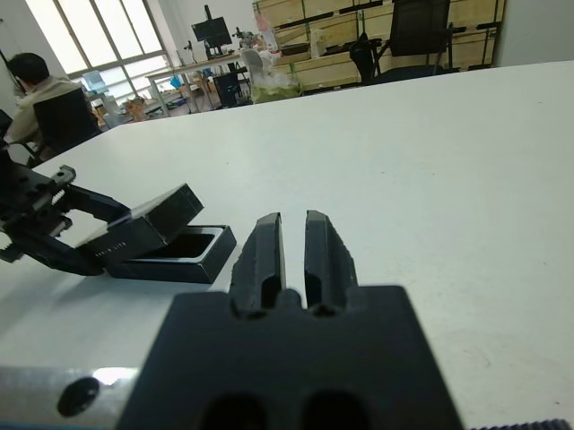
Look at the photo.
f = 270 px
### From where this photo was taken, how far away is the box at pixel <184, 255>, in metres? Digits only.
0.21

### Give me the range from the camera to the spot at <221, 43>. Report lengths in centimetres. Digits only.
344

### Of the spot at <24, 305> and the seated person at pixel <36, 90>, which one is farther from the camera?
seated person at pixel <36, 90>

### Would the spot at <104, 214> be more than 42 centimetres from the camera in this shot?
No.

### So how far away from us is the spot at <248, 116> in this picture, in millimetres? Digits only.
616

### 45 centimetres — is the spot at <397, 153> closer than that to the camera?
Yes.

